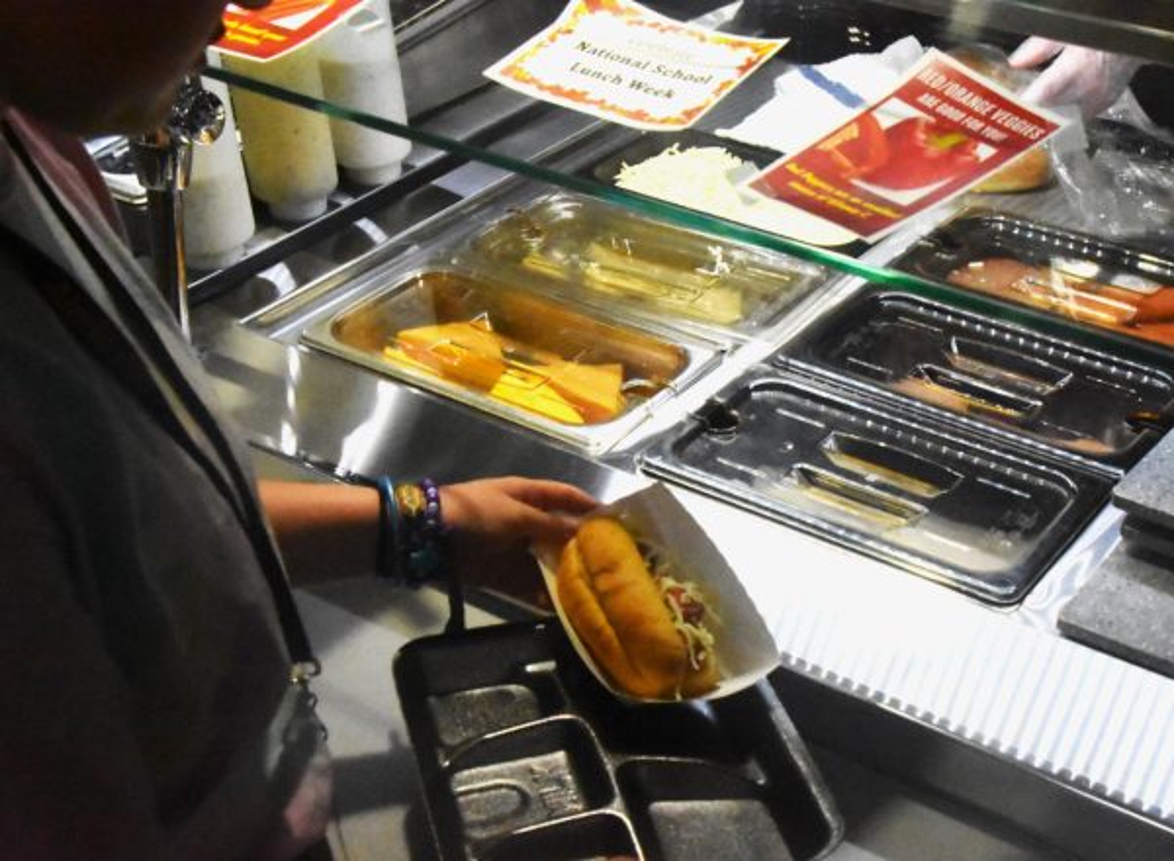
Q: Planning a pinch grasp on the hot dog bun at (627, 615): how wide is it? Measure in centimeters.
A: 5.6 cm
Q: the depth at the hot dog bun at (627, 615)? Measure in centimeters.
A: 128.0 cm
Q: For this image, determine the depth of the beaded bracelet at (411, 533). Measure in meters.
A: 1.354 m
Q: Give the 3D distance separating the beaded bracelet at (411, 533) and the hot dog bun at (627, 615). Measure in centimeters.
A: 16.2 cm
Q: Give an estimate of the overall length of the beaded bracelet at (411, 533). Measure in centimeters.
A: 6.7 cm
